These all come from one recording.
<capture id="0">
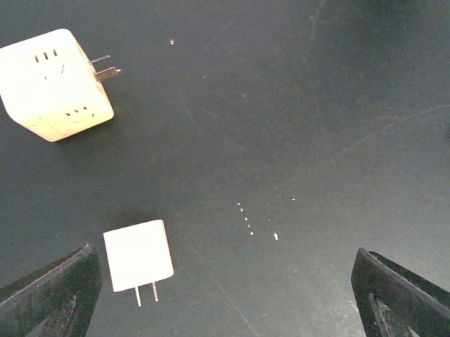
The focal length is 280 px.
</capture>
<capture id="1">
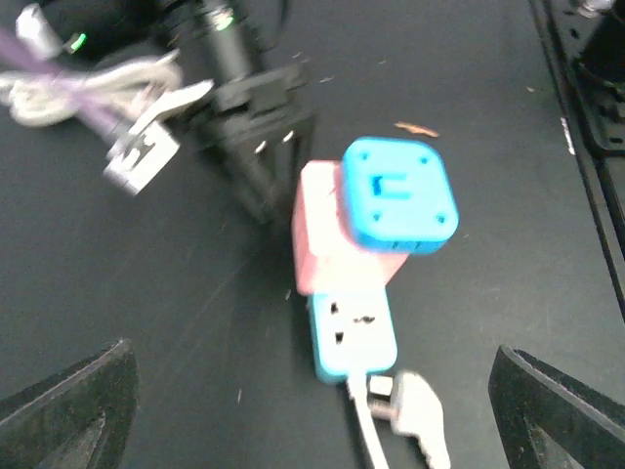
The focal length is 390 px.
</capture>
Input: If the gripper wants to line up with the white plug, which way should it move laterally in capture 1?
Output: right
